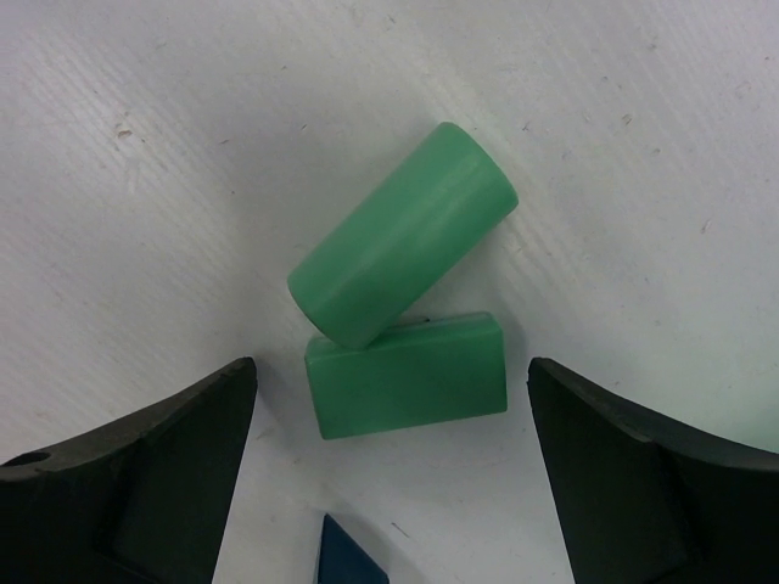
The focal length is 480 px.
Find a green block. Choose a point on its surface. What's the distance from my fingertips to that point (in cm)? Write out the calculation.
Where the fingertips would meet: pixel (394, 357), depth: about 14.9 cm
Green block: pixel (426, 371), depth: about 14.2 cm
Ahead = object depth - fingertip depth = 14.2 - 14.9 = -0.7 cm
Right of the fingertips: about 0.9 cm
Down from the fingertips: about 0.3 cm
Distance = sqrt(ahead^2 + right^2 + down^2) = sqrt((-0.7)^2 + 0.9^2 + 0.3^2) = 1.2 cm
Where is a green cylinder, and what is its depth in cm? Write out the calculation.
Location: (447, 194)
Edges: (315, 325), (488, 155)
Apparent size = sqrt((488 - 315)^2 + (325 - 155)^2) = 243 px
Real size: about 6.0 cm
Depth = focal length * real size / apparent size = 480 * 6.0 / 243 = 11.9 cm
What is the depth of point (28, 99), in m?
0.13
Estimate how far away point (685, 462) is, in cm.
6.9
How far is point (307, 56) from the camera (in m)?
0.13
